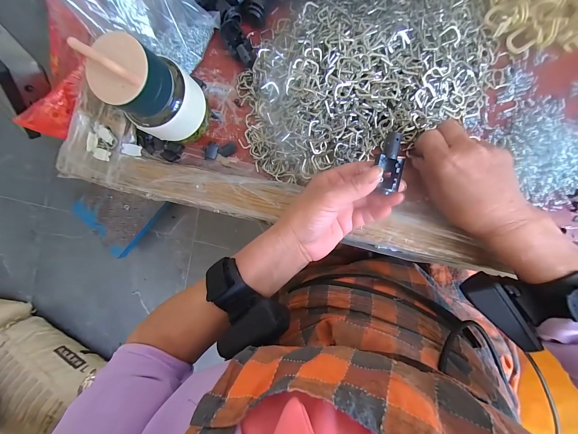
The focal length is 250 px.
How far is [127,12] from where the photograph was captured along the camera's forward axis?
25.7cm

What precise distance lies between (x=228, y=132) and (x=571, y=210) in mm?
381

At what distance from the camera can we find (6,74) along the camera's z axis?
423 mm

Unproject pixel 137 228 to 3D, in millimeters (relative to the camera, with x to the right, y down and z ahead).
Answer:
(-663, 52, 1087)

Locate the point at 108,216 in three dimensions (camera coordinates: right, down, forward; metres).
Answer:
(-0.816, -0.004, 1.126)

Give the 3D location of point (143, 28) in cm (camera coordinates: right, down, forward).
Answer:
(-15.8, -20.4, 26.9)

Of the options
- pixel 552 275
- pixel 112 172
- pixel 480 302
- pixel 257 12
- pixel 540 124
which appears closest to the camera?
pixel 552 275

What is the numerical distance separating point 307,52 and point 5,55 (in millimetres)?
542

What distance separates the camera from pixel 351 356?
165 millimetres

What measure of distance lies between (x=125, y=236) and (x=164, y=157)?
0.95 m

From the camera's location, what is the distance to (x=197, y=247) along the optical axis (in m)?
1.11

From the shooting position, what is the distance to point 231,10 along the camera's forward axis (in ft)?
0.97

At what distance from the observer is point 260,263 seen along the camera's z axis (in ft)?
0.73

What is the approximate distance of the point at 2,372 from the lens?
3.432 feet

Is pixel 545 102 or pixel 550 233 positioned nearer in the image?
pixel 550 233

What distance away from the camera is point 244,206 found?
0.29 m

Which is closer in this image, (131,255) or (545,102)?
(545,102)

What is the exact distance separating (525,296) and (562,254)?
0.155ft

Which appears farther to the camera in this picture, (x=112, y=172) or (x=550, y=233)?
(x=112, y=172)

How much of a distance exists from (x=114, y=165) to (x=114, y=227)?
956mm

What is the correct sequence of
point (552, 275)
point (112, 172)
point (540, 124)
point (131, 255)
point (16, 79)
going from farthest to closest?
1. point (131, 255)
2. point (16, 79)
3. point (112, 172)
4. point (540, 124)
5. point (552, 275)

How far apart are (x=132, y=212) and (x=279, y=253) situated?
1.08 metres

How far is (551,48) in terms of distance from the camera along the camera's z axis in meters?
0.26
